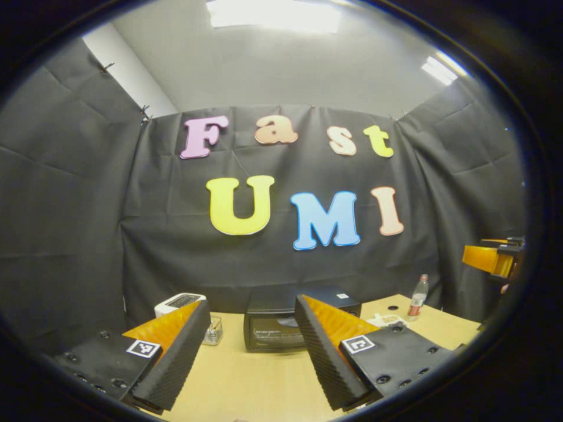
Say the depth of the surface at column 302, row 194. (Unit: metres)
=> 1.002 m
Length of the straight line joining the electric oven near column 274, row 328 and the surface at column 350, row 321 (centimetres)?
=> 48.9 cm
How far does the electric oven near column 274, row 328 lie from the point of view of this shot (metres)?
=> 0.465 m
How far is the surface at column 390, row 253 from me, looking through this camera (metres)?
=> 0.934 m
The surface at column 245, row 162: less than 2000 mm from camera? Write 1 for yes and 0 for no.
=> 1
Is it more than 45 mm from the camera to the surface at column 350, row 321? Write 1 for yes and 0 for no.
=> 1
